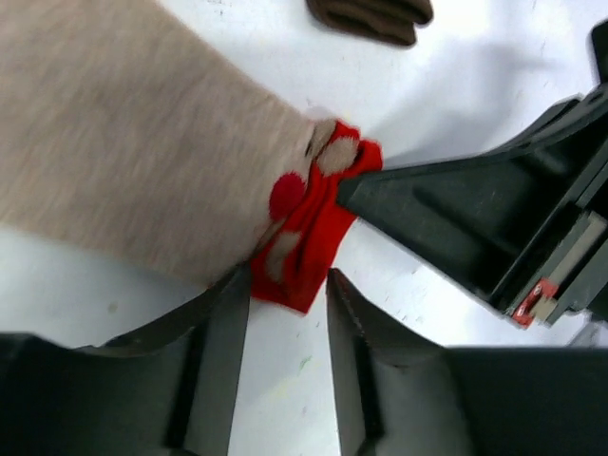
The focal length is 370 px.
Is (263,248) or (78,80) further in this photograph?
(263,248)

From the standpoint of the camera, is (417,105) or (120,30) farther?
(417,105)

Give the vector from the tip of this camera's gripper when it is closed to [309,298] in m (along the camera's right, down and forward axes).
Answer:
(0.009, 0.014, 0.025)

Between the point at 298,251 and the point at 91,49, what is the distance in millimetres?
105

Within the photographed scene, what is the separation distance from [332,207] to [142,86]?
89 mm

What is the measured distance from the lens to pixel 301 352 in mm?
194

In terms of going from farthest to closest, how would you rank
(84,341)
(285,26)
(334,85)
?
1. (334,85)
2. (285,26)
3. (84,341)

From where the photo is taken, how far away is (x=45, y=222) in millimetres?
113

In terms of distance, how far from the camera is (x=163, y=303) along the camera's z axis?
0.467 feet

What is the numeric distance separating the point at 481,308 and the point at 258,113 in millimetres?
265

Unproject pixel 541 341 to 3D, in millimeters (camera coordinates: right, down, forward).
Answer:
(282, 131, 435)

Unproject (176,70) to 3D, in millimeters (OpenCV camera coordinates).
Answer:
(-43, -55, 126)

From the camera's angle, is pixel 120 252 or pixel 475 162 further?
pixel 475 162

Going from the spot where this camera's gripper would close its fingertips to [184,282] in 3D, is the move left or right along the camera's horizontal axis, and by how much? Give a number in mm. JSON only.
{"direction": "left", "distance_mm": 40}

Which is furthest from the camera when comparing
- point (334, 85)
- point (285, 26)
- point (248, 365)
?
point (334, 85)

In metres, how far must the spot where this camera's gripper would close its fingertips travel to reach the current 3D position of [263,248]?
0.018

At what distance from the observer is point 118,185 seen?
0.122m

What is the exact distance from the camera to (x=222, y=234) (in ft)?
0.489

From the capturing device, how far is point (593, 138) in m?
0.147

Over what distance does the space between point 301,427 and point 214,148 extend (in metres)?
0.159

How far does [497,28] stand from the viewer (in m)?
0.244

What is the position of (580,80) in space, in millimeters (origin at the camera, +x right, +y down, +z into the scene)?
(262, -142, 347)

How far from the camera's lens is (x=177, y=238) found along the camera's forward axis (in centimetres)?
13.9

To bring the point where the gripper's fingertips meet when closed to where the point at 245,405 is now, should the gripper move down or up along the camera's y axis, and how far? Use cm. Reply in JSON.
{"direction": "down", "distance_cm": 3.0}

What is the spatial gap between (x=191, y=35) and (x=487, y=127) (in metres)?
0.216

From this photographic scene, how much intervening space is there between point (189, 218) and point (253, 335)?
5.3cm

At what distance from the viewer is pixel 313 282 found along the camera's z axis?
173mm
